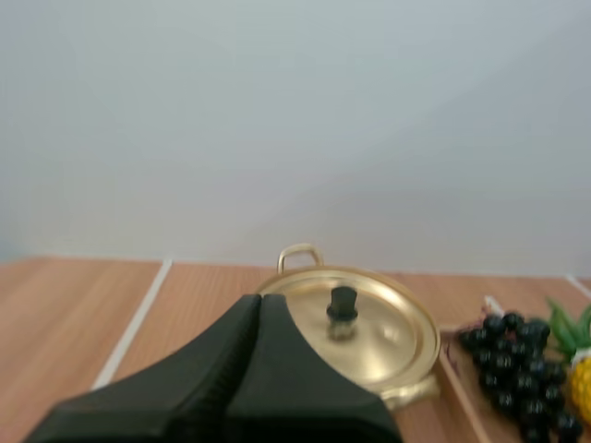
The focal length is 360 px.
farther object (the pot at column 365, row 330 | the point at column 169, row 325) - the point at column 169, row 325
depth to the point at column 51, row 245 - 51 centimetres
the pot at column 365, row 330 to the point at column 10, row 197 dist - 50 centimetres
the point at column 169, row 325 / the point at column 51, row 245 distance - 25 centimetres
